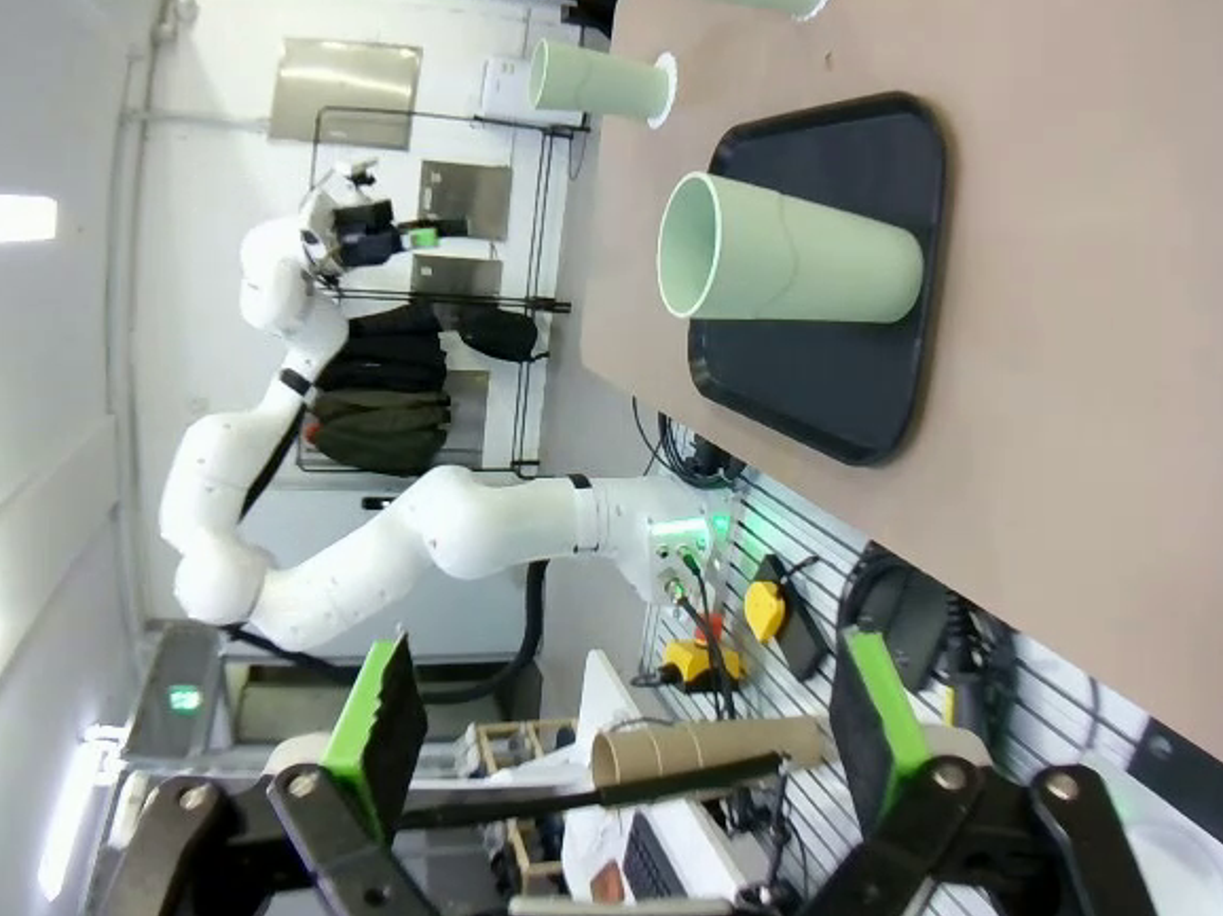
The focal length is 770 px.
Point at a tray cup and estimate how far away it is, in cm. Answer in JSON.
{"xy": [783, 257], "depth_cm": 42.4}
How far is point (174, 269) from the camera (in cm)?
392.4
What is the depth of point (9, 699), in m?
2.467
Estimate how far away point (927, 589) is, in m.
0.634
